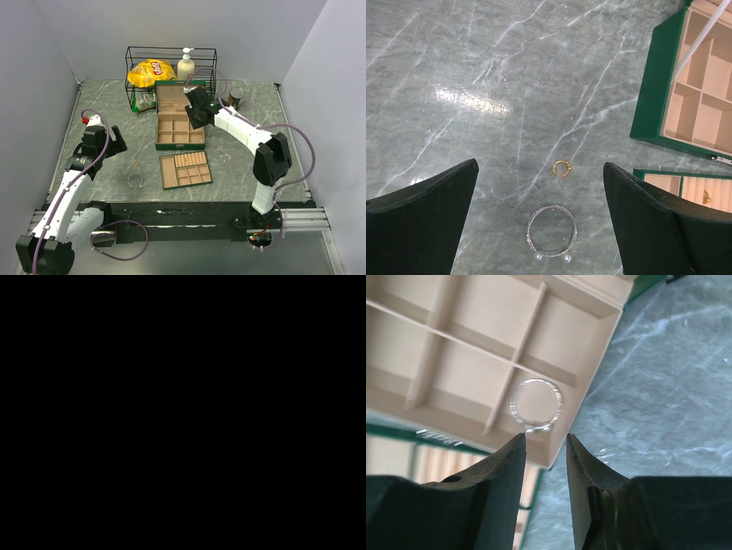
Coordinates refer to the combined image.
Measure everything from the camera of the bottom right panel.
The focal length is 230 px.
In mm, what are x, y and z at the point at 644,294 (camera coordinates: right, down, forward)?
(101, -130, 249)

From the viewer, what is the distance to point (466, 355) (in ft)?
0.790

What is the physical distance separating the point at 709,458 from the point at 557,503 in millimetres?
229

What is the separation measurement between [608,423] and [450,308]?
22.1cm

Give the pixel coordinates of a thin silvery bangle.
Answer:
[536,405]

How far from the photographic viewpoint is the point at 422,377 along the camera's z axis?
0.225 meters

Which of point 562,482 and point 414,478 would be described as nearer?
point 414,478

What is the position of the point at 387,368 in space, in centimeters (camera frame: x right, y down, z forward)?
(-17.8, -4.6, 23.9)

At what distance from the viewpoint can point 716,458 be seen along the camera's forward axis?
12.79 inches

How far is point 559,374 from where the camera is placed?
0.258 meters

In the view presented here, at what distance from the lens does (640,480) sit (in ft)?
0.111

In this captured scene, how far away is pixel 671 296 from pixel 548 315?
143mm

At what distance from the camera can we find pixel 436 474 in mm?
261

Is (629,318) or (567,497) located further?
(567,497)

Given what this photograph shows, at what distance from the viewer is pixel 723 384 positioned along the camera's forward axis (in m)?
0.291

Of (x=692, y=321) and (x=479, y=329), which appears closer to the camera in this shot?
(x=479, y=329)

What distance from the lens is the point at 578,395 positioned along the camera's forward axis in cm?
22.6

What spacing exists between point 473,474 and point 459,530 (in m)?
0.026
